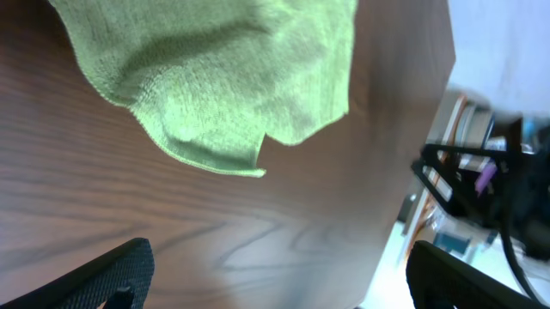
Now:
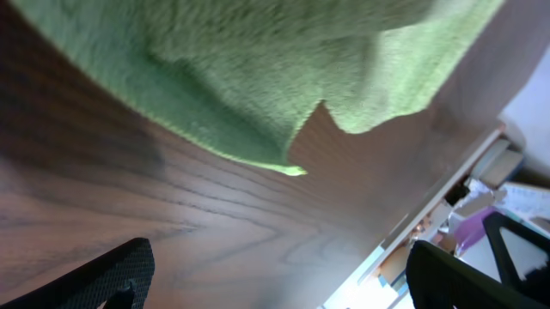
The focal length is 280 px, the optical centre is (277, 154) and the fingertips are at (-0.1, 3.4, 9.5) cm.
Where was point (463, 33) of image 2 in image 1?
[340, 66]
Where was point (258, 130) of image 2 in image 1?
[232, 160]
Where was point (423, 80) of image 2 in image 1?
[331, 98]
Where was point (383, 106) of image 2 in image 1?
[309, 122]
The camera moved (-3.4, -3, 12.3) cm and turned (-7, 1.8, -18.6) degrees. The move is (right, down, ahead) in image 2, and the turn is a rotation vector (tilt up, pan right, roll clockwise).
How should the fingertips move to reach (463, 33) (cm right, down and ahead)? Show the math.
In image 1: (340, 66)
Lens distortion: small
With the camera's turn undone = (340, 66) rotated by (7, -1.8, 18.6) degrees = (365, 53)
Disparity in x = 365 - 463 = -98 px
Pixels from centre = 365 - 277 = 88 px
Depth = (focal length * move right - pixels from centre * move ahead) / disparity = (280 * (-3.4) - 88 * 12.3) / (-98) = (-952 - 1082.4) / (-98) = -2034.4 / (-98) = 20.8 cm
Right of the camera ~ 14.1 cm
Down from the camera ~ -9.1 cm
Offset = (right, down, depth) - fingertips = (14.1, -9.1, 20.8) - (-0.1, 3.4, 9.5) = (14.2, -12.5, 11.3) cm
Would the fingertips close on that exact spot? no
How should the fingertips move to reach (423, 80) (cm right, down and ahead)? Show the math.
In image 1: (331, 98)
Lens distortion: small
With the camera's turn undone = (331, 98) rotated by (7, -1.8, 18.6) degrees = (344, 82)
Disparity in x = 344 - 423 = -79 px
Pixels from centre = 344 - 277 = 67 px
Depth = (focal length * move right - pixels from centre * move ahead) / disparity = (280 * (-3.4) - 67 * 12.3) / (-79) = (-952 - 824.1) / (-79) = -1776.1 / (-79) = 22.5 cm
Right of the camera ~ 11.8 cm
Down from the camera ~ -6.1 cm
Offset = (right, down, depth) - fingertips = (11.8, -6.1, 22.5) - (-0.1, 3.4, 9.5) = (11.9, -9.5, 13.0) cm
Would the fingertips close on that exact spot? no
